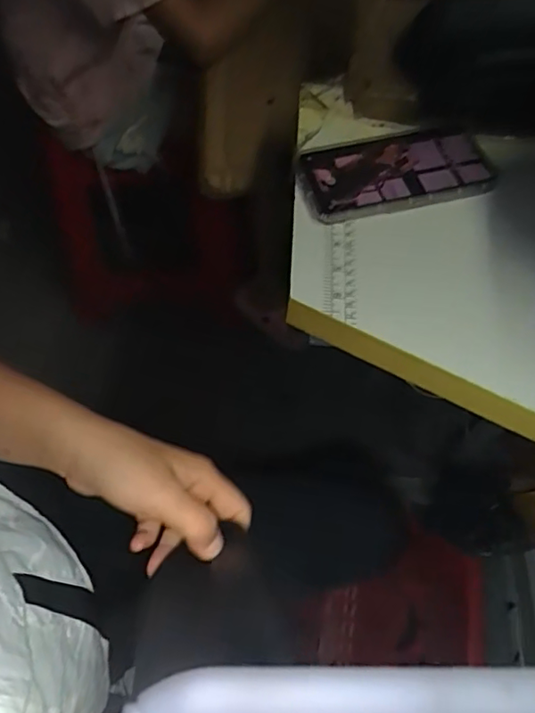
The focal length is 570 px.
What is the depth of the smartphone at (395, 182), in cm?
50.8
